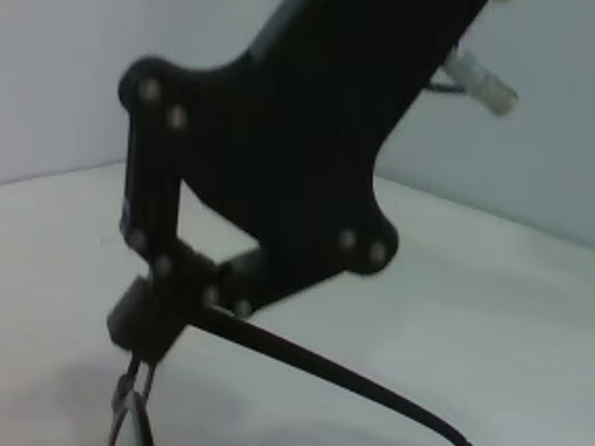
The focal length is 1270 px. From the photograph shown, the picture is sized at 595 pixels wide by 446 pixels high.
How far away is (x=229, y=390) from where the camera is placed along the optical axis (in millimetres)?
502

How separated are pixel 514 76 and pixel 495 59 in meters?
0.017

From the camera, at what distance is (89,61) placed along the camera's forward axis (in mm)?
711

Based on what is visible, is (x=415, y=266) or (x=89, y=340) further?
(x=415, y=266)

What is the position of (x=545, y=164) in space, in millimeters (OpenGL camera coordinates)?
(166, 40, -846)

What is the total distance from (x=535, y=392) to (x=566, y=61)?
322 mm

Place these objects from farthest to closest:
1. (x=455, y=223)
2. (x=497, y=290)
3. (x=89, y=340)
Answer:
(x=455, y=223) → (x=497, y=290) → (x=89, y=340)

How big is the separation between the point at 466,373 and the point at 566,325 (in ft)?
0.392

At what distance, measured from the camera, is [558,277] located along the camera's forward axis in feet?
2.483

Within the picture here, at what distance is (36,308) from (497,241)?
35.4 centimetres

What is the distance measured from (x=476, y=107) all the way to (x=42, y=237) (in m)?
0.348

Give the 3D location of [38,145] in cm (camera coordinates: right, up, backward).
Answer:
(-13.6, 4.1, -69.6)

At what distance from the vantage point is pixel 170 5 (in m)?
0.764

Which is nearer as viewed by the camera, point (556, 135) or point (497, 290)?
point (497, 290)

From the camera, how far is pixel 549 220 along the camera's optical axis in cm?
85.1

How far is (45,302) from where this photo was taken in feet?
1.797

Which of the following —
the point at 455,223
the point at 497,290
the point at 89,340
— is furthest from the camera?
the point at 455,223

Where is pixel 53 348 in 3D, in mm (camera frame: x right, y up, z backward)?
(-94, -49, -505)

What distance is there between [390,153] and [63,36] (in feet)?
0.934

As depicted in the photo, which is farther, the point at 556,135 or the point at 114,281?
the point at 556,135

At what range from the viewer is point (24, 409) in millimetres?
453

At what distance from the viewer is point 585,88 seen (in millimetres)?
825

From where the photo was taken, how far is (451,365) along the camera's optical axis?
58.1cm
